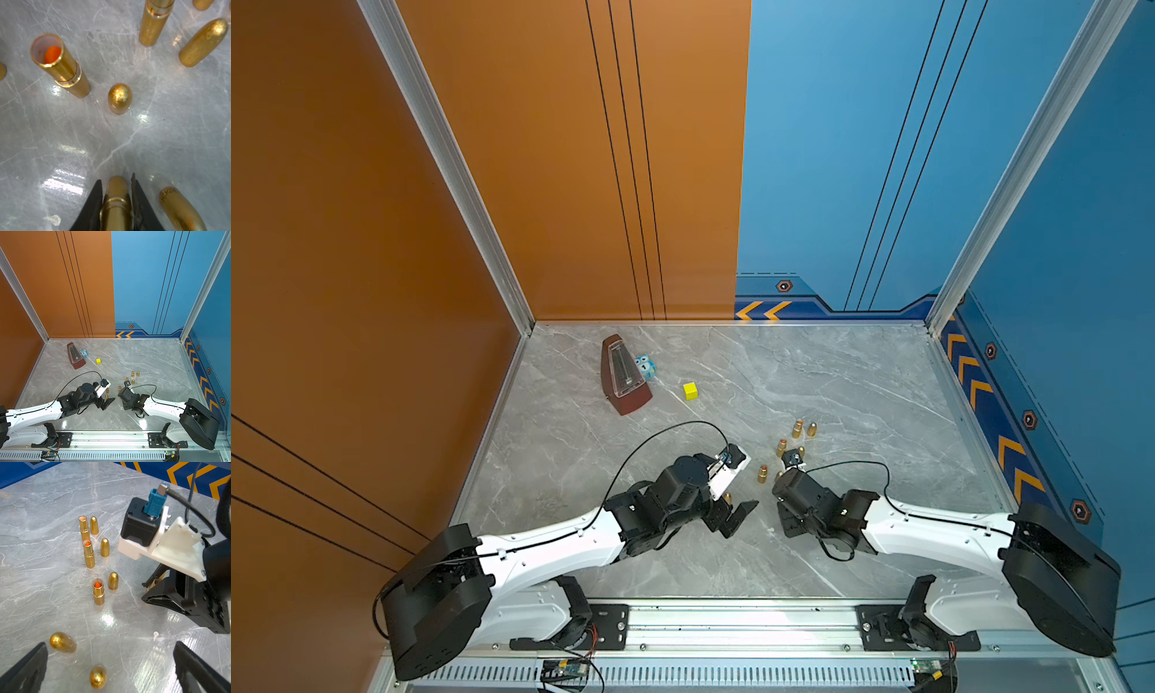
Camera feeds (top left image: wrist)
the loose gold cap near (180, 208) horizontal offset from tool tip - right: 0.042 m
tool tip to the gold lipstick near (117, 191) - 0.010 m
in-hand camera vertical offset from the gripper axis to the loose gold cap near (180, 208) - down: 0.005 m
